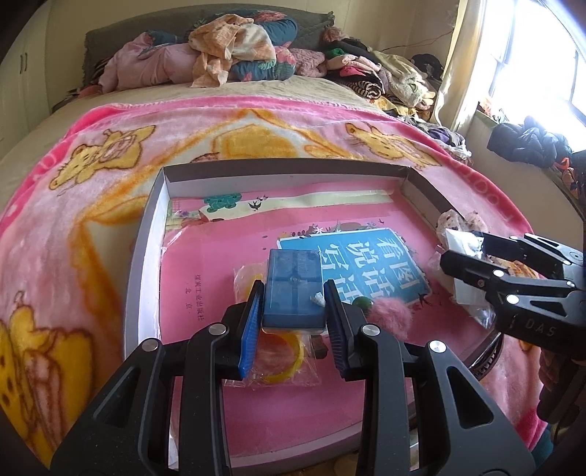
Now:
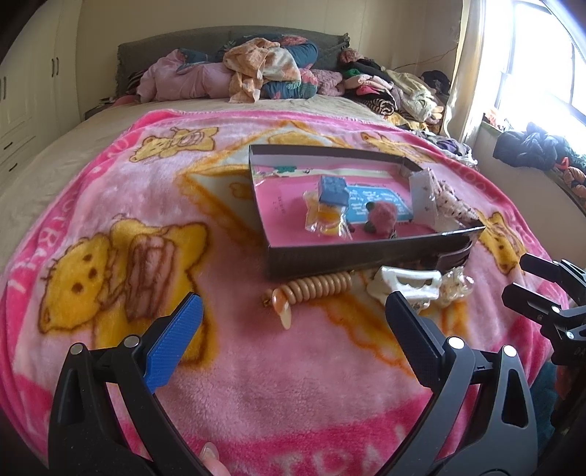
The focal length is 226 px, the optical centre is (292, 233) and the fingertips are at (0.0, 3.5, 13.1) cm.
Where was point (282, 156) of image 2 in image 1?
[217, 179]
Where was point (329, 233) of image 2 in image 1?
[274, 381]
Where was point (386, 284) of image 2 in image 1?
out of view
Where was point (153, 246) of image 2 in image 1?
[40, 378]
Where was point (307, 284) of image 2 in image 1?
out of view
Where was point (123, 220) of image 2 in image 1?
[19, 309]
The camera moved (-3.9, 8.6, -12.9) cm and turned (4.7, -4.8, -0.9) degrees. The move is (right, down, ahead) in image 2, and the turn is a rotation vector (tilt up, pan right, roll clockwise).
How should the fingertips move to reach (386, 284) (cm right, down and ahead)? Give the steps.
In image 1: out of view, so can't triangulate
Estimated depth ≈ 16.7 cm
Right of the camera ≈ 7.5 cm
Down from the camera ≈ 4.1 cm
Offset = (right, down, depth) - fingertips = (7.5, 4.1, 16.7) - (0.0, 3.5, 13.1) = (7.5, 0.6, 3.6) cm
Would the fingertips close on that exact spot? no
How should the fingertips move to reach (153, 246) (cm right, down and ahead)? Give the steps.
In image 1: (40, 378)
Lens distortion: too large to triangulate
Estimated depth ≈ 18.1 cm
Right of the camera ≈ -12.9 cm
Down from the camera ≈ 1.3 cm
Offset = (right, down, depth) - fingertips = (-12.9, 1.3, 18.1) - (0.0, 3.5, 13.1) = (-12.9, -2.2, 5.0) cm
Would the fingertips close on that exact spot? no
